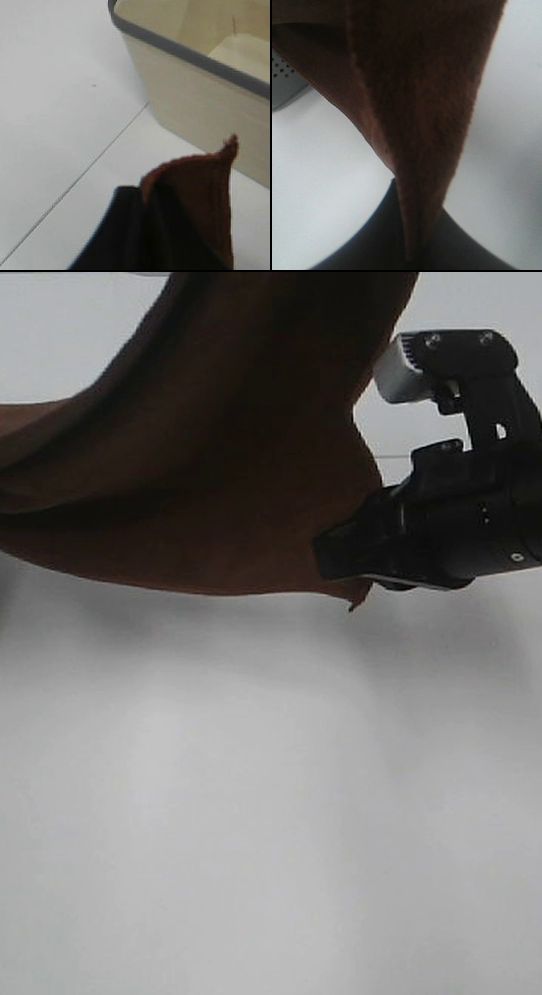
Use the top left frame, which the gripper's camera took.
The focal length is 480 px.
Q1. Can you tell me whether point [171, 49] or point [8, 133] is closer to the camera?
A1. Point [171, 49].

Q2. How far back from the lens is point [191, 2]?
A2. Approximately 65.6 cm.

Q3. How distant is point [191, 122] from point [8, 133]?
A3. Approximately 29.1 cm.

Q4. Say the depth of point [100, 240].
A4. Approximately 9.2 cm.

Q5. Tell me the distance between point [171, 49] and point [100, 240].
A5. Approximately 40.5 cm.

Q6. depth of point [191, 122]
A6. Approximately 59.1 cm.

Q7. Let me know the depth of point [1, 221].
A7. Approximately 63.9 cm.

